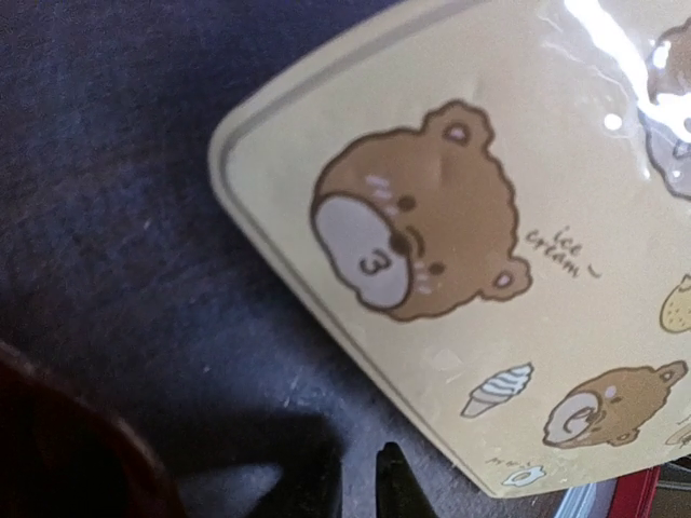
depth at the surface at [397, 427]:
114 millimeters
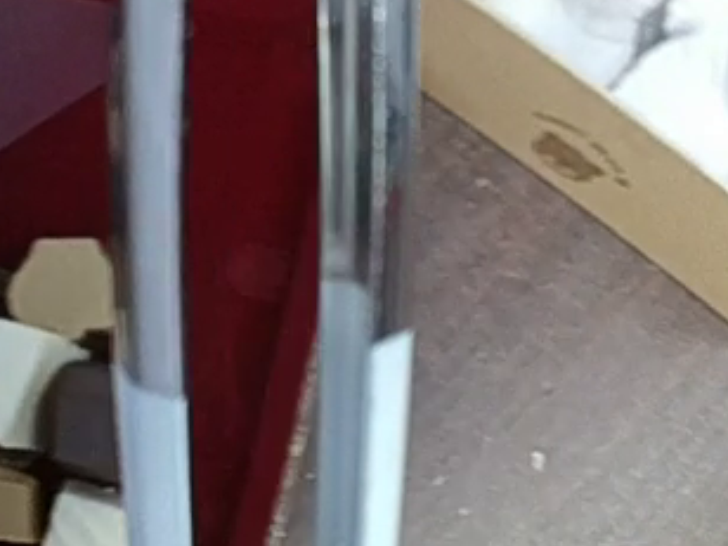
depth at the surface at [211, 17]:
208 millimeters
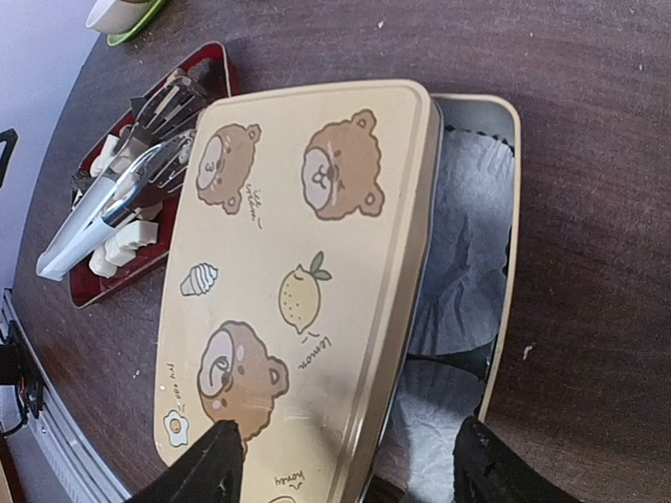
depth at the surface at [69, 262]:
249 millimeters
